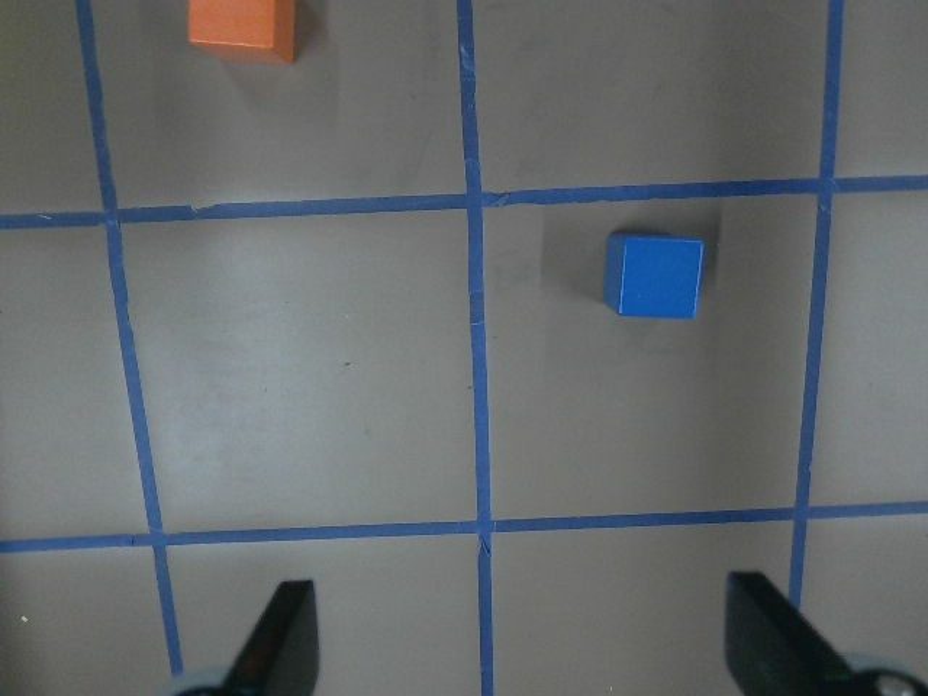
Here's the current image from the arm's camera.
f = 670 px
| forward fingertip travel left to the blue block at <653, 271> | 26 cm. |
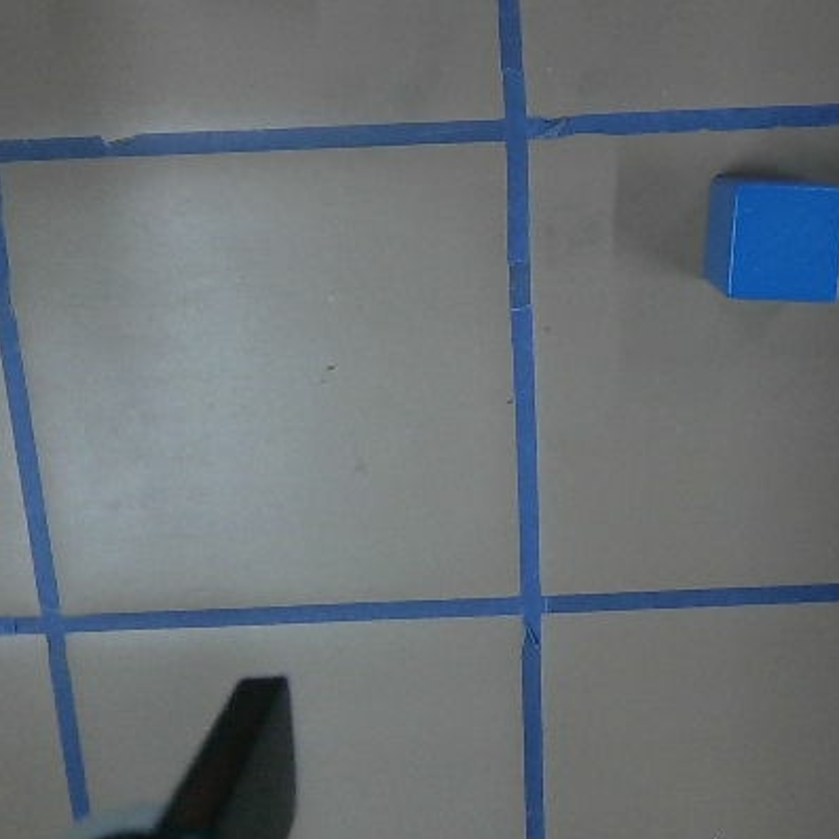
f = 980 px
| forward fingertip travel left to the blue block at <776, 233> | 26 cm. |
